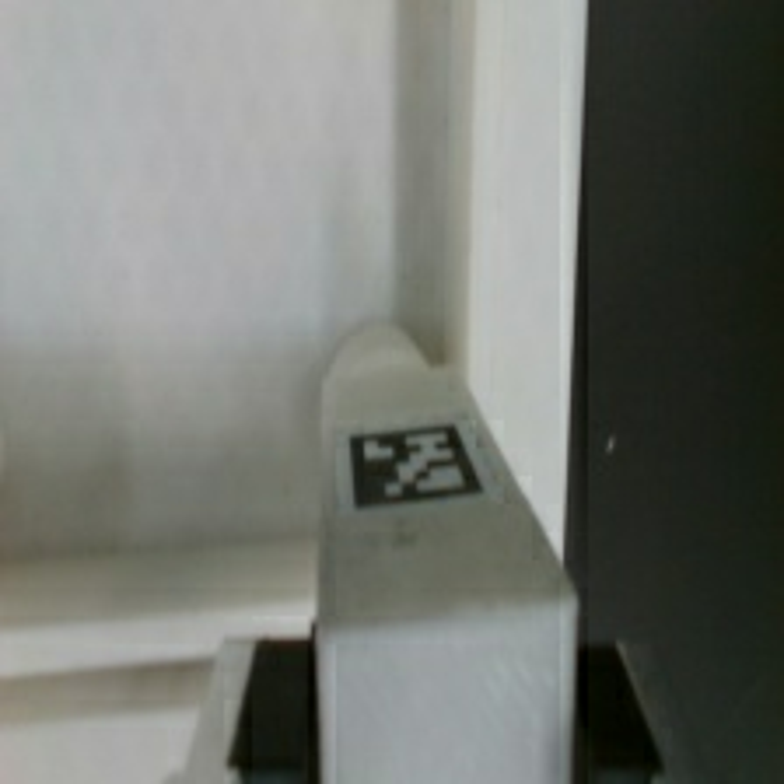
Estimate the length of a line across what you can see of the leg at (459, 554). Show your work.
Real size ≈ 2.8 cm
Edges: (320, 554), (554, 554)
Size in pixels = 554 - 320 = 234 px
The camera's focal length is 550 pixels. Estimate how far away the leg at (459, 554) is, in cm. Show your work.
Distance = focal length × real size / size in pixels = 550 × 2.8 / 234 = 6.6 cm
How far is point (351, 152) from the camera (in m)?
0.149
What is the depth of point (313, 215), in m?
0.149
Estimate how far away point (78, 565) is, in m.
0.144
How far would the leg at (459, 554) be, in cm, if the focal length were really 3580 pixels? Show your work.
Distance = focal length × real size / size in pixels = 3580 × 2.8 / 234 = 42.8 cm
